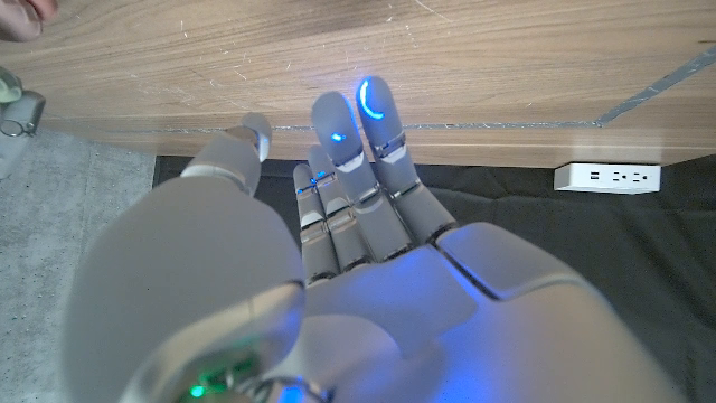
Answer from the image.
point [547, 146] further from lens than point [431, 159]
no
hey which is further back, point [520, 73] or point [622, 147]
point [622, 147]
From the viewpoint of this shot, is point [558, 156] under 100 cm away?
yes
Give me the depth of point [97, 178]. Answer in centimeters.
around 82 cm
